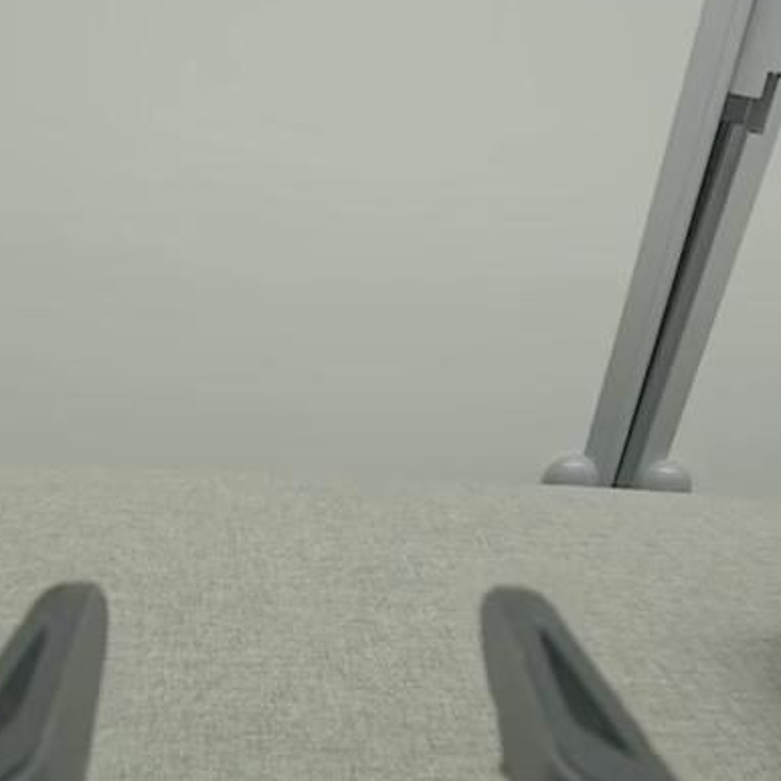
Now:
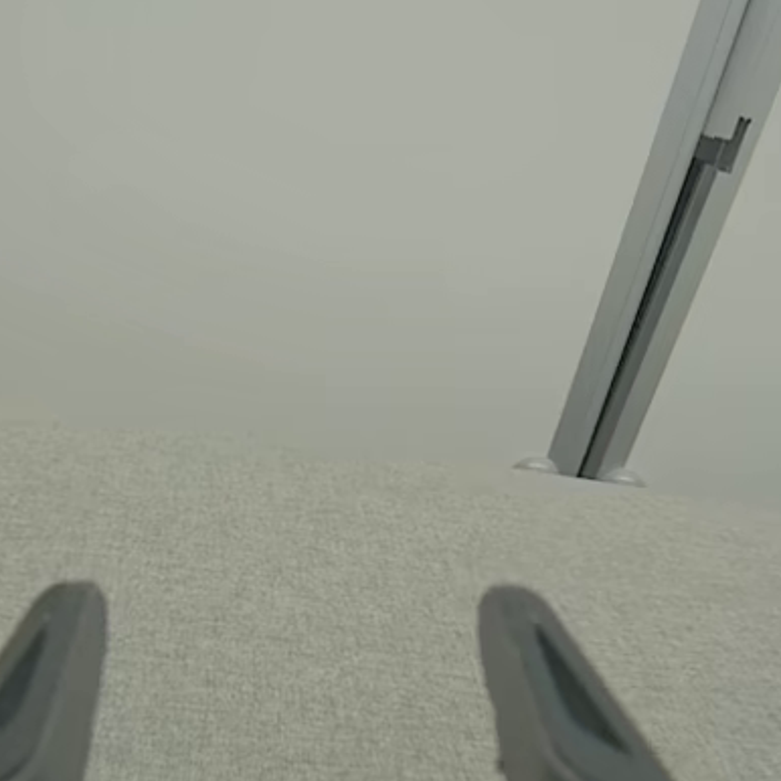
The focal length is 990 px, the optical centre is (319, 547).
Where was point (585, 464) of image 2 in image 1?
[623, 461]
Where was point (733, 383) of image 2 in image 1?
[777, 359]
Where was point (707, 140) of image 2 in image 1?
[735, 99]
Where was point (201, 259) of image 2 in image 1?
[195, 278]
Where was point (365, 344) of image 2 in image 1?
[378, 353]
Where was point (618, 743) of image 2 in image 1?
on the gripper
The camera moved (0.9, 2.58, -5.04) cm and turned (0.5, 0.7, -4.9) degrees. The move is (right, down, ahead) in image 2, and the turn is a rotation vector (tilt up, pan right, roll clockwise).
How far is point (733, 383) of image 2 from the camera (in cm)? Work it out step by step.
In image 1: (777, 359)
Lens distortion: small
Corrected for the turn = (777, 359) rotated by (-0.5, -0.7, 4.9) degrees = (776, 408)
Shift in x = 776 - 733 = 43 px
Pixels from centre = 776 - 319 = 457 px
Depth = (focal length * move right - pixels from centre * move ahead) / shift = (990 * 0.9 - 457 * (-5.04)) / 43 = (891 - (-2303.28)) / 43 = 3194.28 / 43 = 74.3 cm
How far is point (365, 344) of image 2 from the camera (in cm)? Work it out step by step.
In image 1: (378, 353)
Lens distortion: small
Corrected for the turn = (378, 353) rotated by (-0.5, -0.7, 4.9) degrees = (382, 367)
Shift in y = 367 - 344 = 23 px
Pixels from centre = 367 - 547 = -180 px
Depth = (focal length * move down - pixels from centre * move ahead) / shift = (990 * 2.58 - (-180) * (-5.04)) / 23 = (2554.2 - 907.2) / 23 = 1647 / 23 = 71.6 cm
